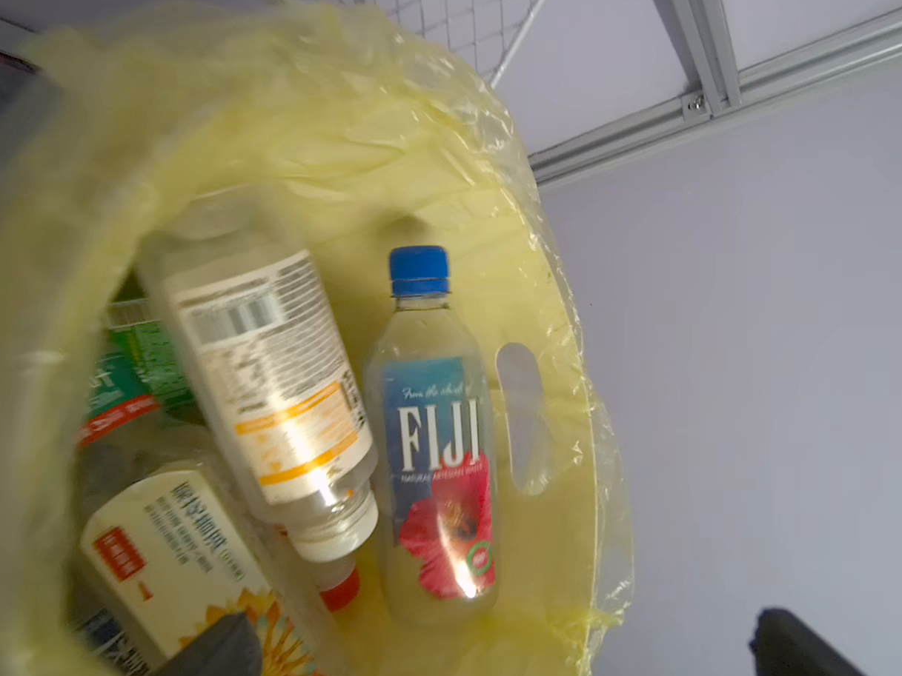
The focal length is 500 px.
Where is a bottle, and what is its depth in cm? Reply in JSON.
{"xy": [429, 395], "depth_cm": 21.1}
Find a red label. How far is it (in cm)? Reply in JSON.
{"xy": [127, 561], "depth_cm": 17.1}
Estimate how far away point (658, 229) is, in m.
0.59
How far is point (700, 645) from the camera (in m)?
0.61
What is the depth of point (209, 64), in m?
0.11
